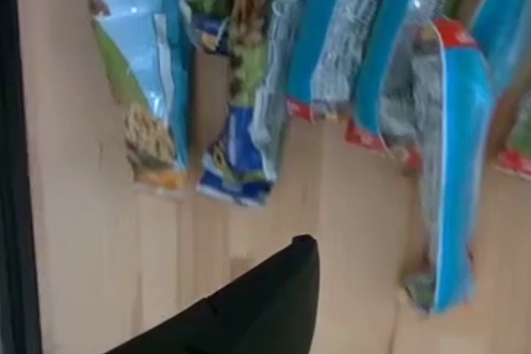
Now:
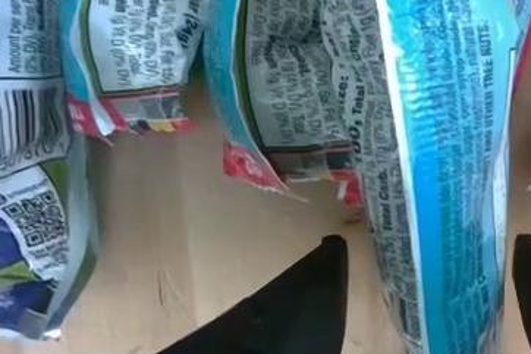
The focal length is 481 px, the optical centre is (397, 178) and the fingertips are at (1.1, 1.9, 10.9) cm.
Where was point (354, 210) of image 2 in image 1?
[410, 168]
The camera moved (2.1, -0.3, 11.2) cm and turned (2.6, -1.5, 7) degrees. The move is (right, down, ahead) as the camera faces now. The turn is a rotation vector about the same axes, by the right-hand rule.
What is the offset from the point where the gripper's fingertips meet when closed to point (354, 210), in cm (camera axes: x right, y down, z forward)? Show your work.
In image 1: (410, 168)
Lens distortion: small
Corrected for the turn = (410, 168) rotated by (-2.6, 1.5, -7) degrees = (423, 187)
Disparity in x = 423 − 354 = 69 px
Pixels from centre = 423 − 397 = 26 px
Depth = (focal length × move right − pixels from centre × move ahead) ÷ disparity = (481 × 2.1 − 26 × 11.2) ÷ 69 = (1010.1 − 291.2) ÷ 69 = 718.9 ÷ 69 = 10.4 cm
Right of the camera = (x − centre x) × depth ÷ focal length = (354 − 397) × 10.4 ÷ 481 = -0.9 cm
Down from the camera = (y − centre y) × depth ÷ focal length = (210 − 178) × 10.4 ÷ 481 = 0.7 cm
Offset = (right, down, depth) − fingertips = (-0.9, 0.7, 10.4) − (1.1, 1.9, 10.9) = (-2.0, -1.2, -0.5) cm
Would closing now pinch that exact spot? maybe
